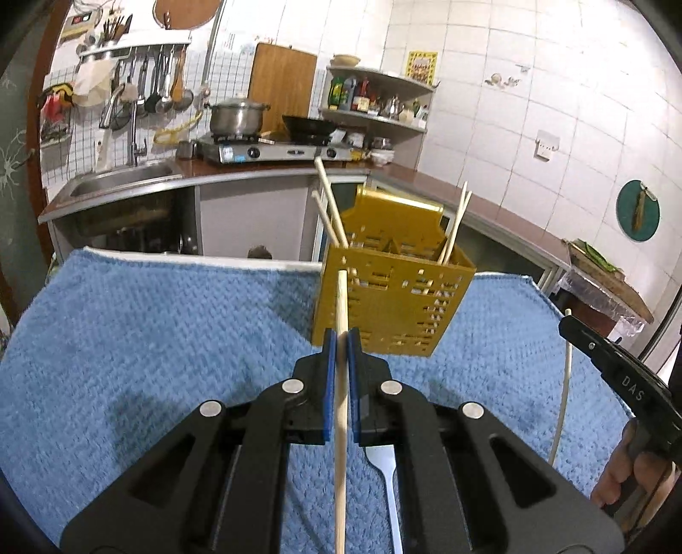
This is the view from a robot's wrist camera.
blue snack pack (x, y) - Can't see any blue snack pack.
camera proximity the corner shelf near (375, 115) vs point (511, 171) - Point (511, 171).
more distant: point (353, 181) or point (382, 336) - Point (353, 181).
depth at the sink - 67.9cm.
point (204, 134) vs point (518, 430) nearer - Point (518, 430).
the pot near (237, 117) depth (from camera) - 89.9cm.
